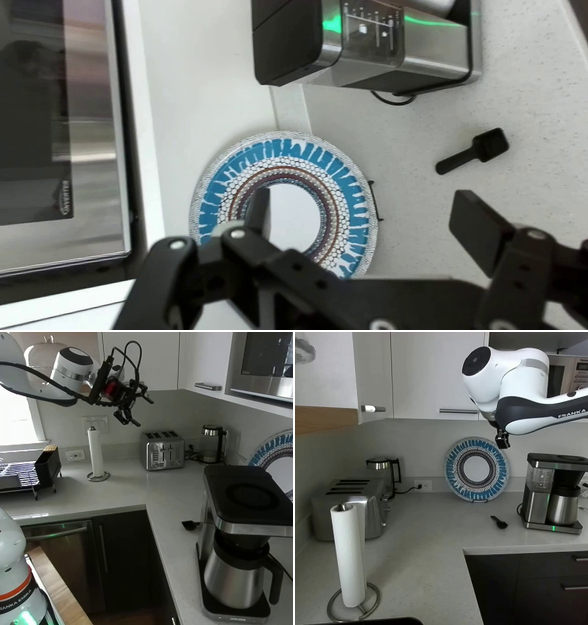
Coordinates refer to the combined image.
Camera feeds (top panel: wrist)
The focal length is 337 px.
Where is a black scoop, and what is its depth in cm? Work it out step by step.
Position in the image: (473, 150)
Edges: (436, 171), (505, 137)
Size in the image = sqrt((505 - 436)^2 + (171 - 137)^2) = 77 px
True size: about 13.8 cm
Distance from the camera = focal length * true size / size in the image = 337 * 13.8 / 77 = 60.4 cm
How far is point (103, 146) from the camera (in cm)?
38.4
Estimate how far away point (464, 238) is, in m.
0.15
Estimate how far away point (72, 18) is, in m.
0.41
